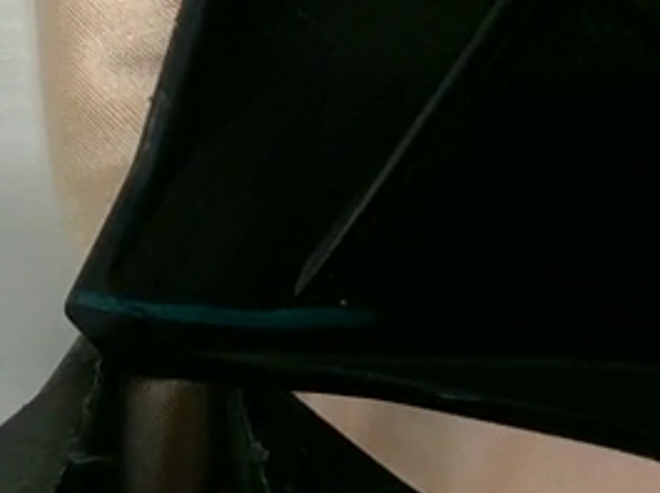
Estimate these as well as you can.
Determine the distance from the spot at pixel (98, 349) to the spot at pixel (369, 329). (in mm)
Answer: Approx. 38 millimetres
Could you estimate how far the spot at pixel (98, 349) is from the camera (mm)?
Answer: Approx. 119 millimetres
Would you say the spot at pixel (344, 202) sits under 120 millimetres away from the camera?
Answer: Yep
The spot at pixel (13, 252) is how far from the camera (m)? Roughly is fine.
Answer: Approx. 0.14 metres
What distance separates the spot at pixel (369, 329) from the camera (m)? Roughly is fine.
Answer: Approx. 0.10 metres
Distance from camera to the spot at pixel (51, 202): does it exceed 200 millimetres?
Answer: Nope
